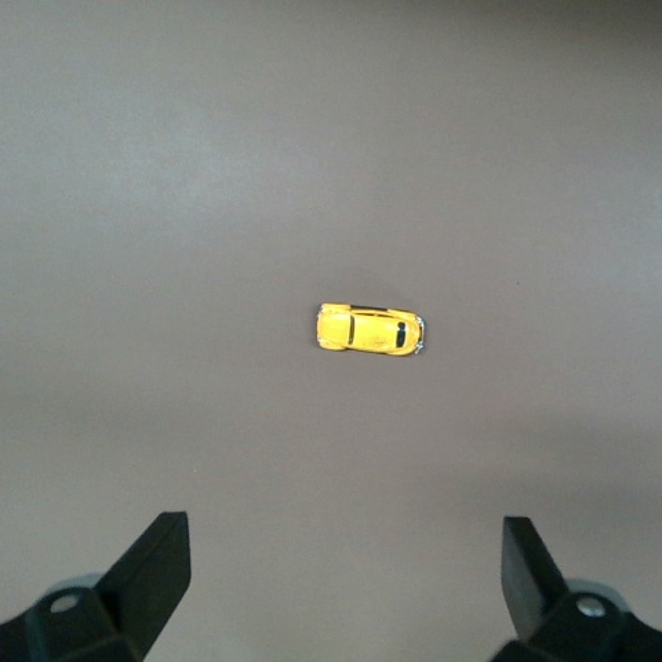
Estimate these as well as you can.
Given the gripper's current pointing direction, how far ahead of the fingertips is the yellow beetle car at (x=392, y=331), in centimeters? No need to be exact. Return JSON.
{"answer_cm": 37}
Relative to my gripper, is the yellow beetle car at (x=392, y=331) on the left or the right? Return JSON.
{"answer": "right"}
